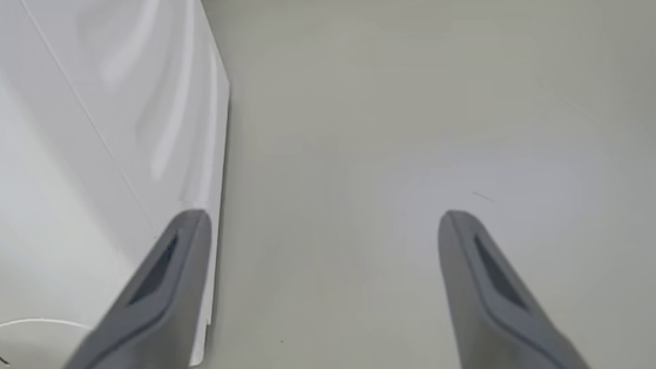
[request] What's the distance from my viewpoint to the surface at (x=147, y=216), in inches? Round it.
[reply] 16 in
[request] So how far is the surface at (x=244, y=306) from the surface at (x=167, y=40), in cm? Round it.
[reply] 25 cm
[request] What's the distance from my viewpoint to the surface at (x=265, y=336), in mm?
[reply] 495 mm
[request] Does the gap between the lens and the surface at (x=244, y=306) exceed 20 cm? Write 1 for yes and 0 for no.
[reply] 1
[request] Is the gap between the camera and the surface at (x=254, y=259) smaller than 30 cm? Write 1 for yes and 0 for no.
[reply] 0
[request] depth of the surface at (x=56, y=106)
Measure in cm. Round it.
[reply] 31 cm
